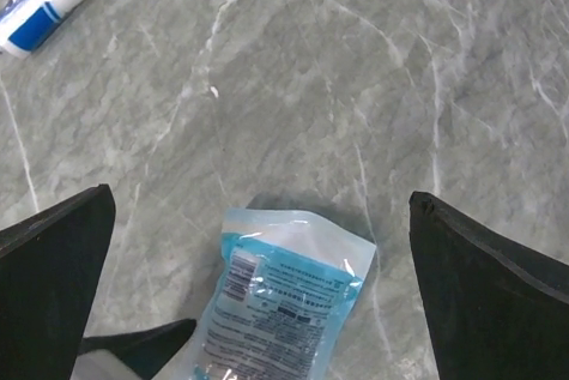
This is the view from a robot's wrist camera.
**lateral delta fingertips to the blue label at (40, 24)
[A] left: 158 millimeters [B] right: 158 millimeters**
A

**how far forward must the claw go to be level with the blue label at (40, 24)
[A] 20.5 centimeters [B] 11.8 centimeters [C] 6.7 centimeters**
A

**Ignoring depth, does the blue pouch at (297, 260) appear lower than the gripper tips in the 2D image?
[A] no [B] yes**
B

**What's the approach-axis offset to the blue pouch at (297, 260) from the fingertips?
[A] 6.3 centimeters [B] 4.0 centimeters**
A

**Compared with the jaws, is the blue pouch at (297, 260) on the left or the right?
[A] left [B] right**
B

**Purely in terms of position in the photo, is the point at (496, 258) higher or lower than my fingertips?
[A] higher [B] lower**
B

